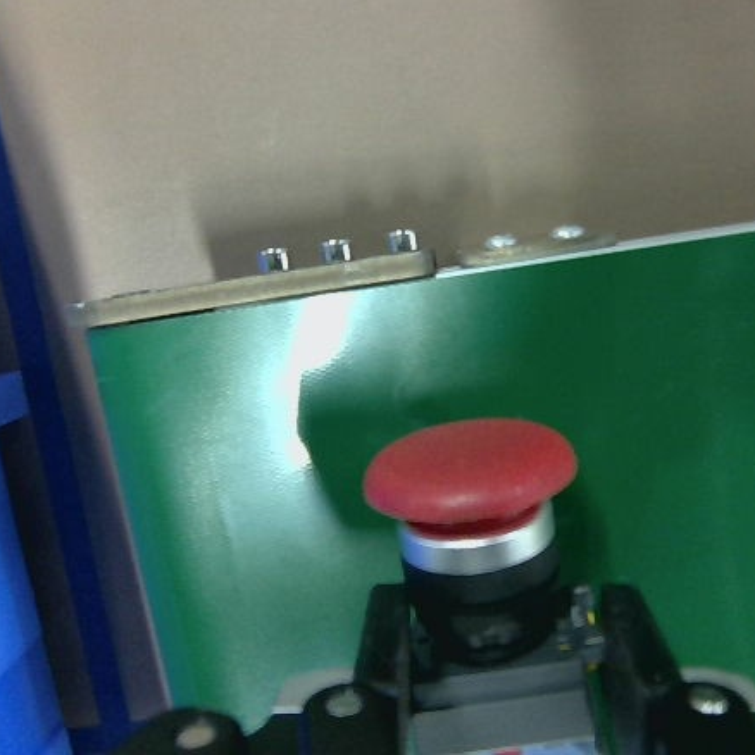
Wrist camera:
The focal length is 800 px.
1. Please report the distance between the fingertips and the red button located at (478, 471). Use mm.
38 millimetres
